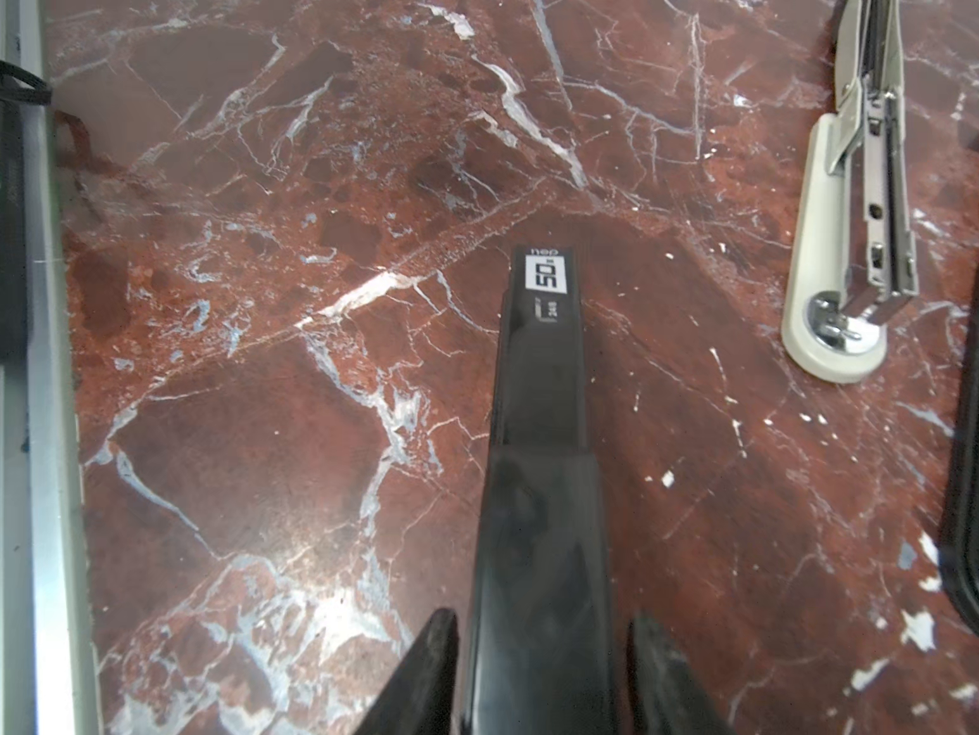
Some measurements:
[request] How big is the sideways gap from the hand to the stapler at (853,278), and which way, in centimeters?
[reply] Right 11.8 centimeters
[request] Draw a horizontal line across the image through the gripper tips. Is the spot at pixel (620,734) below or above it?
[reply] Below
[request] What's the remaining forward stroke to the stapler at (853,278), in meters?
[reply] 0.092 meters
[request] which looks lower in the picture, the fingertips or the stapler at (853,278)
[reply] The fingertips
